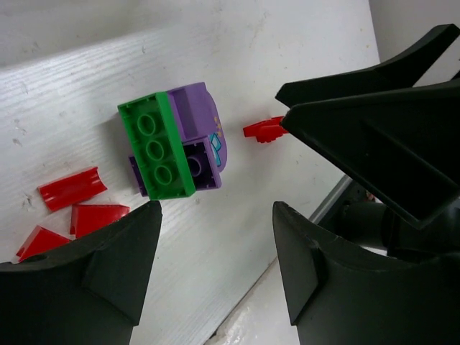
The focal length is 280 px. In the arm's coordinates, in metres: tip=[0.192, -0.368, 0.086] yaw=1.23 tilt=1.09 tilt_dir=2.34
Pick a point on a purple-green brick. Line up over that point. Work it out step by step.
Purple-green brick: at (176, 140)
Where the gripper would land: (153, 200)
Error right in the image ≈ -0.010 m, after correcting for the viewing angle (in raw pixels, the point is right of the landing spot)
Error up in the image ≈ 0.038 m
Image right, in the arm's axes = (cos(yaw), sin(yaw)) = (cos(1.23), sin(1.23)) = (0.334, 0.942)
Image up, in the arm's axes = (-sin(yaw), cos(yaw)) = (-0.942, 0.334)
Move = error right * image right + error up * image up = -0.010 * (0.334, 0.942) + 0.038 * (-0.942, 0.334) = (-0.039, 0.003) m
Goal = tip + move = (0.192, -0.368) + (-0.039, 0.003) = (0.153, -0.365) m
Length of the move = sqrt((-0.039)^2 + 0.003^2) = 0.039 m
Already lined up (within 0.02 m)? 0.039 >= 0.02, so no
